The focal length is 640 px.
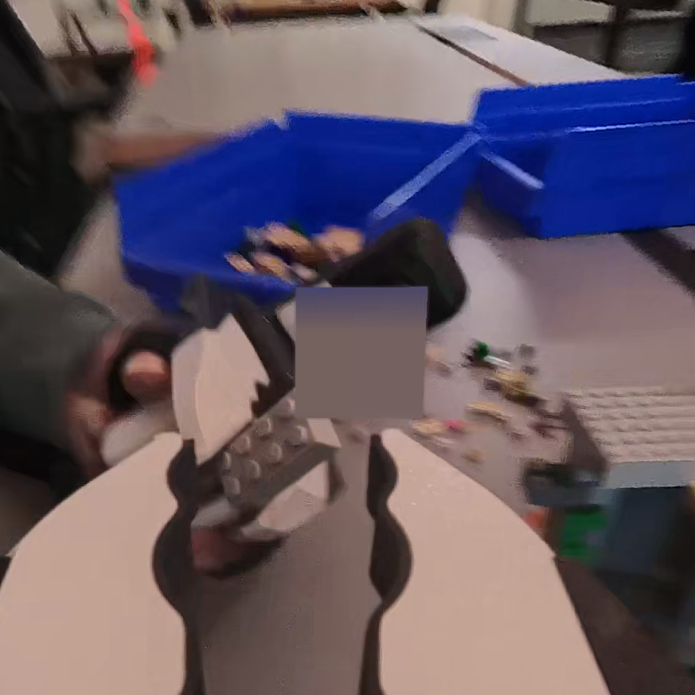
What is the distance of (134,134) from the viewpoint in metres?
0.85

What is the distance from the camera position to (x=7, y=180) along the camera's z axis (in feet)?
4.17

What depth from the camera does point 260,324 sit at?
26.2cm

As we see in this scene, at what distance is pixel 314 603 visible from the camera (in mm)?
288

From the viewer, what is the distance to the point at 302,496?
18.2cm

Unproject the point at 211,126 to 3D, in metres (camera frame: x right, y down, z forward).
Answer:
(-0.180, -0.269, 0.878)

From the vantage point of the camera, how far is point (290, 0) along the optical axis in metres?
2.86

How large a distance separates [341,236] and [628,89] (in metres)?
0.43

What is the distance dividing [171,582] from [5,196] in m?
1.39

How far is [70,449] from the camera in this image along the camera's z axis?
0.31 metres

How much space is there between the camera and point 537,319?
55.5cm

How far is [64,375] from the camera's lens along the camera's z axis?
0.30 metres

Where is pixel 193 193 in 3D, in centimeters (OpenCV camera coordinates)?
(-14.0, -13.0, 60.0)

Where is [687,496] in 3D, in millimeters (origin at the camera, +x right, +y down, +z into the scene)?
(139, 64, 274)
